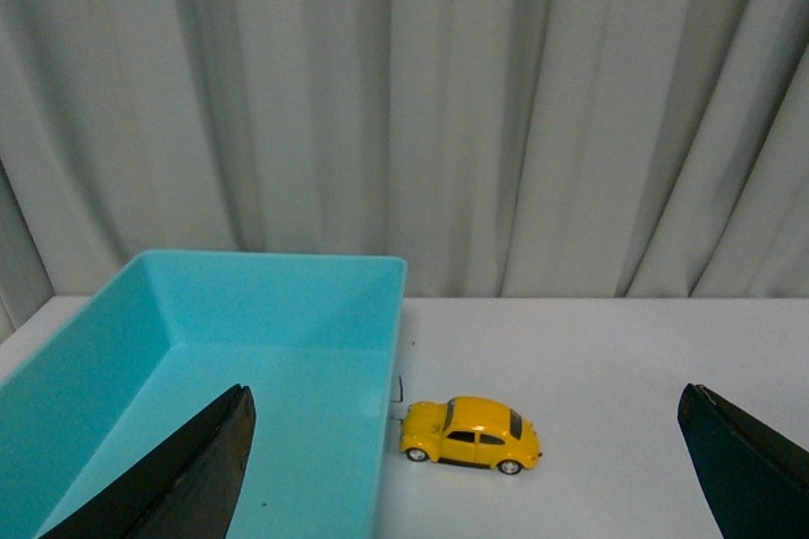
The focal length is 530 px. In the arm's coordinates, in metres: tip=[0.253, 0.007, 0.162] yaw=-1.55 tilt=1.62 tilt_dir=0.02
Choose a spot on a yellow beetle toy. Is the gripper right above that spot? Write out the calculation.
Yellow beetle toy: pixel (470, 434)
Where the gripper would land: below the picture
Error right in the picture ≈ 0.039 m
Error up in the picture ≈ 0.212 m
Picture right, in the arm's axes = (cos(yaw), sin(yaw)) = (cos(-1.55), sin(-1.55)) = (0.021, -1.000)
Picture up, in the arm's axes = (-sin(yaw), cos(yaw)) = (1.000, 0.021)
Move = error right · picture right + error up · picture up = 0.039 · (0.021, -1.000) + 0.212 · (1.000, 0.021) = (0.213, -0.035) m
New position = tip + move = (0.253, 0.007) + (0.213, -0.035) = (0.466, -0.028) m
Distance to move = √(0.213² + (-0.035)²) = 0.216 m
Lined up (within 0.02 m)? 0.216 ≥ 0.02, so no
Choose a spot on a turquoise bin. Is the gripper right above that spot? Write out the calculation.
Turquoise bin: pixel (265, 352)
Where the gripper would land: below the picture
Error right in the picture ≈ -0.144 m
Error up in the picture ≈ 0.341 m
Picture right, in the arm's axes = (cos(yaw), sin(yaw)) = (cos(-1.55), sin(-1.55)) = (0.021, -1.000)
Picture up, in the arm's axes = (-sin(yaw), cos(yaw)) = (1.000, 0.021)
Move = error right · picture right + error up · picture up = -0.144 · (0.021, -1.000) + 0.341 · (1.000, 0.021) = (0.338, 0.151) m
New position = tip + move = (0.253, 0.007) + (0.338, 0.151) = (0.591, 0.158) m
Distance to move = √(0.338² + 0.151²) = 0.370 m
Lined up (within 0.02 m)? 0.370 ≥ 0.02, so no
